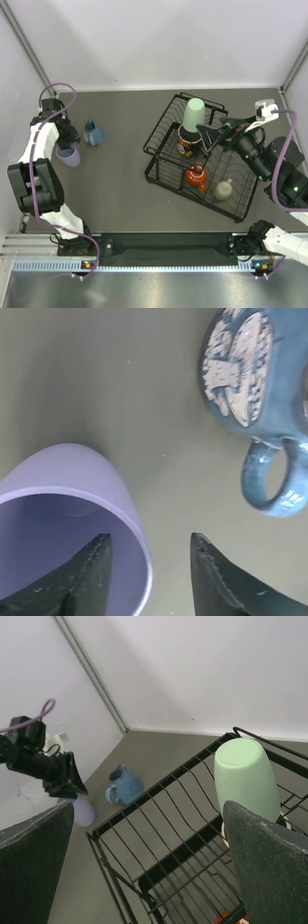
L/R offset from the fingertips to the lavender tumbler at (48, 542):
6 cm to the left
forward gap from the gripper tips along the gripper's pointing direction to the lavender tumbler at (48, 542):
3 cm
